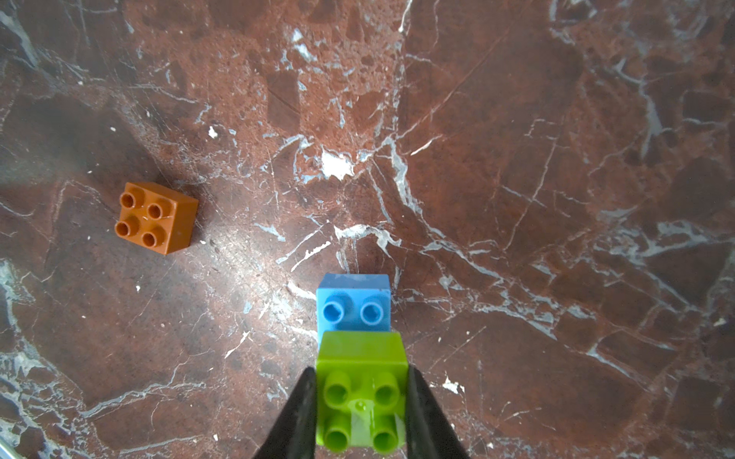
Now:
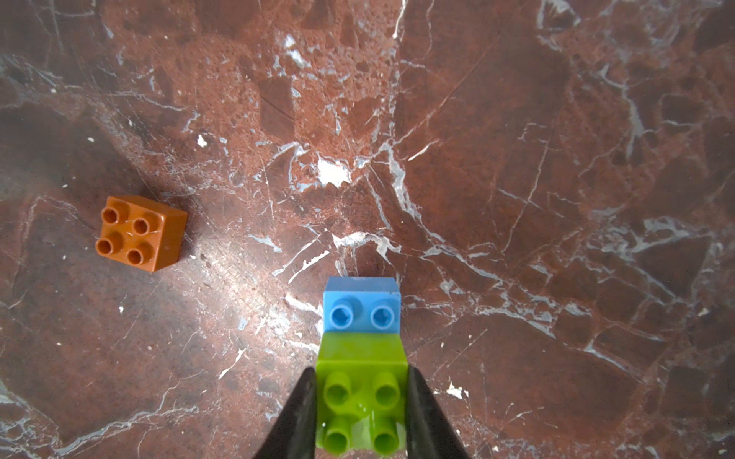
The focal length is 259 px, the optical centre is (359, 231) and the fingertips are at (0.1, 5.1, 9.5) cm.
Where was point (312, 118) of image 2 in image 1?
[317, 111]
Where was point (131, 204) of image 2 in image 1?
[146, 190]
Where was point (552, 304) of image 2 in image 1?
[554, 305]
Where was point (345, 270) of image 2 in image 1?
[346, 261]
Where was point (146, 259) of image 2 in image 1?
[159, 242]
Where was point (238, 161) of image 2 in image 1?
[246, 152]
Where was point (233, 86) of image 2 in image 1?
[243, 79]
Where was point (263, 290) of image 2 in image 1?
[267, 277]
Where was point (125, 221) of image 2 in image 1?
[141, 206]
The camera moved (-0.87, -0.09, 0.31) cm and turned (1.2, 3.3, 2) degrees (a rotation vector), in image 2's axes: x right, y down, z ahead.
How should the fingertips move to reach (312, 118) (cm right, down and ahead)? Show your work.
Same point in image 1: (317, 111)
Lens distortion: small
Without the rotation = (317, 111) rotated by (-1.2, -3.3, -2) degrees = (298, 118)
Parallax in x = 298 - 312 = -14 px
Pixels from centre = 298 - 359 = -61 px
Depth = (focal length * move right - pixels from centre * move ahead) / parallax = (259 * (-0.87) - (-61) * 0.31) / (-14) = (-225.33 - (-18.91)) / (-14) = -206.42 / (-14) = 14.7 cm
Right of the camera ≈ -2.7 cm
Down from the camera ≈ -6.0 cm
Offset = (right, down, depth) - fingertips = (-2.7, -6.0, 14.7) - (0.1, 5.1, 9.5) = (-2.8, -11.1, 5.2) cm
Would closing now pinch that exact spot? no
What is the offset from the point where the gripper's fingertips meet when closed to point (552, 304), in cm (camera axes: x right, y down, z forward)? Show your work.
Same point in image 1: (554, 305)
Lens distortion: small
Without the rotation = (554, 305) rotated by (-1.2, -3.3, -2) degrees = (535, 301)
Parallax in x = 535 - 552 = -17 px
Pixels from centre = 535 - 359 = 176 px
Depth = (focal length * move right - pixels from centre * move ahead) / parallax = (259 * (-0.87) - 176 * 0.31) / (-17) = (-225.33 - 54.56) / (-17) = -279.89 / (-17) = 16.5 cm
Right of the camera ≈ 12.4 cm
Down from the camera ≈ 4.4 cm
Offset = (right, down, depth) - fingertips = (12.4, 4.4, 16.5) - (0.1, 5.1, 9.5) = (12.3, -0.7, 7.0) cm
Would closing now pinch that exact spot? no
